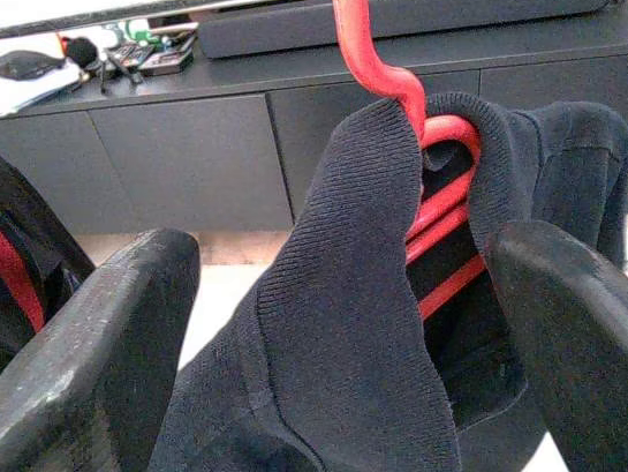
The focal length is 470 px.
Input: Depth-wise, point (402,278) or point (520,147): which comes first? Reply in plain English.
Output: That's point (402,278).
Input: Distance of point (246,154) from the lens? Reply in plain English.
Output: That's 0.902 m.
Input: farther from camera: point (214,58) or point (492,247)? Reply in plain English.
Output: That's point (214,58).
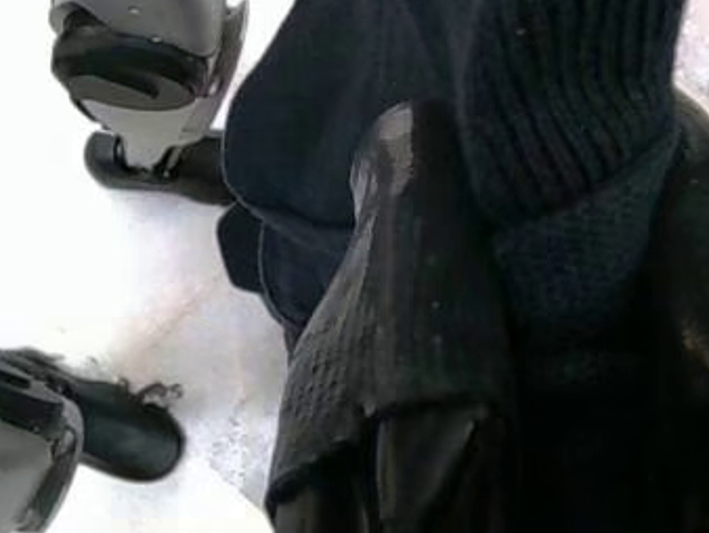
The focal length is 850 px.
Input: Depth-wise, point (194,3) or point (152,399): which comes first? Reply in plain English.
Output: That's point (194,3).
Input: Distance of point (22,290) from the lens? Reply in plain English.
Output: That's 0.764 m.
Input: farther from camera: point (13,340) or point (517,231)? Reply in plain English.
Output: That's point (13,340).
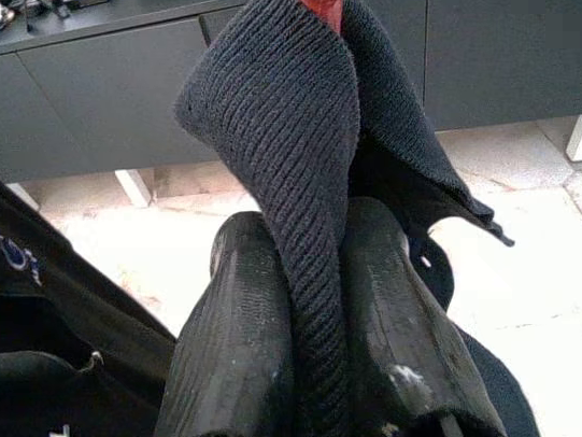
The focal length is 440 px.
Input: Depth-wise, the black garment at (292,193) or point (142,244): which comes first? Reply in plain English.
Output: That's the black garment at (292,193).
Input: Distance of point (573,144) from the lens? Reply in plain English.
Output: That's 0.995 m.
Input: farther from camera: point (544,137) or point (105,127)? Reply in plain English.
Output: That's point (544,137).
